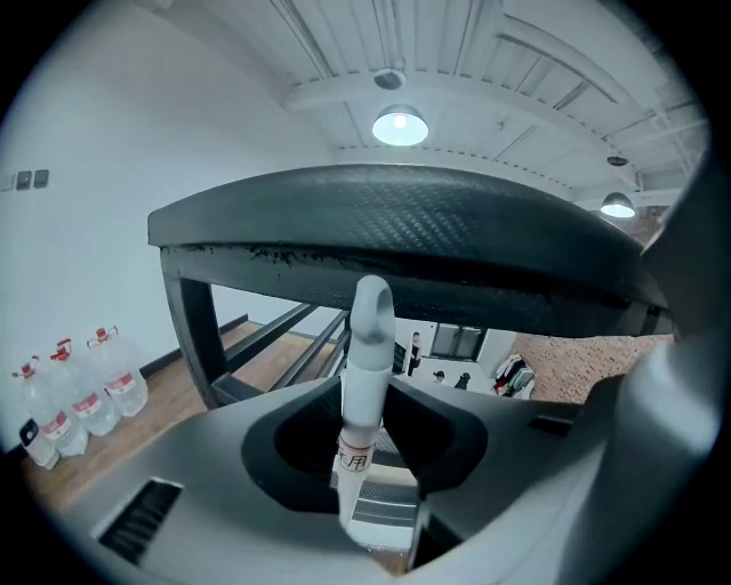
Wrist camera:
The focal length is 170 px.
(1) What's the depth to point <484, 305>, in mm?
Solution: 81 millimeters or so.
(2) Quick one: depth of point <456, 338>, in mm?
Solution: That's 5204 millimeters.
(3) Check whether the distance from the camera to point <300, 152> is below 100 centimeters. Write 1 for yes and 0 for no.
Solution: 0
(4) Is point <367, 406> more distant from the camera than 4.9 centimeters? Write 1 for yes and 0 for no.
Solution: 1
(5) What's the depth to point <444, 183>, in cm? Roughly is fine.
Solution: 7 centimeters, roughly.
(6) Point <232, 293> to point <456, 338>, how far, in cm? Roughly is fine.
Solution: 597 centimeters
